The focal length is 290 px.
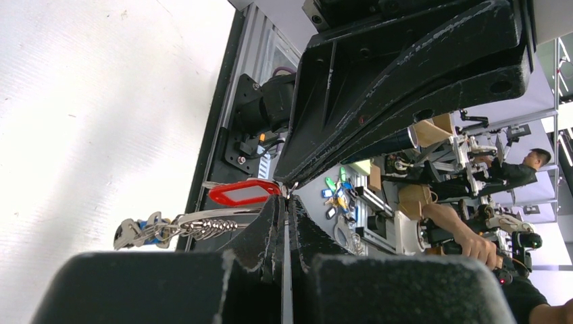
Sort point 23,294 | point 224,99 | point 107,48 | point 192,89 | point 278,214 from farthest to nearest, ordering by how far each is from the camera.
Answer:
point 224,99
point 192,89
point 107,48
point 23,294
point 278,214

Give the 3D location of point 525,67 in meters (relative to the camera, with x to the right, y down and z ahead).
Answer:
(0.103, -0.042, 0.127)

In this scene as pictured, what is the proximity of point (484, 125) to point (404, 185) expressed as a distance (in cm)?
109.2

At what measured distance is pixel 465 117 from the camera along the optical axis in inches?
128.23

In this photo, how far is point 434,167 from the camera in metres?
3.19

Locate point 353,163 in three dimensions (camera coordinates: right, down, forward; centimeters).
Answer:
(18.6, -0.3, 86.6)

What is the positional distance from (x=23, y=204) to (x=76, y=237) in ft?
0.18

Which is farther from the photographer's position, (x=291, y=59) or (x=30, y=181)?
(x=291, y=59)

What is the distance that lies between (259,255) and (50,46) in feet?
1.30

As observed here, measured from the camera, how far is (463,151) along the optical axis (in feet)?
11.31

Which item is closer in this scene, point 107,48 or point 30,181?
point 30,181

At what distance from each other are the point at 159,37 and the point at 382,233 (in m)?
0.84

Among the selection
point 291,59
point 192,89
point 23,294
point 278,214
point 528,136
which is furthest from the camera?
point 528,136

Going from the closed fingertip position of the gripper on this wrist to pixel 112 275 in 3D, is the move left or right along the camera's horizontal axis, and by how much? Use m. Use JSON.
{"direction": "left", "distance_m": 0.018}

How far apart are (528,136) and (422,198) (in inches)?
73.54

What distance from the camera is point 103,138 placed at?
0.35 meters

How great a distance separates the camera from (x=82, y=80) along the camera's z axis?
344mm

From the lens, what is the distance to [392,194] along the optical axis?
3615 mm

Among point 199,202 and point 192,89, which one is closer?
point 199,202

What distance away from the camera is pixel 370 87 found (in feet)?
0.45

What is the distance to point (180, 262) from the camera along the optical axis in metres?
0.03

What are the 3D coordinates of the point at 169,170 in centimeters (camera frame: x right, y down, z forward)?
(-17.0, 0.8, 41.1)

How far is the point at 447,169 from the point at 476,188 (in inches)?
14.95

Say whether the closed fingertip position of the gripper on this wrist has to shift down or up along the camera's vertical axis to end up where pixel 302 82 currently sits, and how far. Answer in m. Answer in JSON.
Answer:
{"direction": "up", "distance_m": 0.066}

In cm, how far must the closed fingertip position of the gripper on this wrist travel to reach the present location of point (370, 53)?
8.8

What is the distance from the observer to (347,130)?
14.7 centimetres

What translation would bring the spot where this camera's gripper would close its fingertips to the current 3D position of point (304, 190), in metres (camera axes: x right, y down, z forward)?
(0.032, 0.039, 0.518)
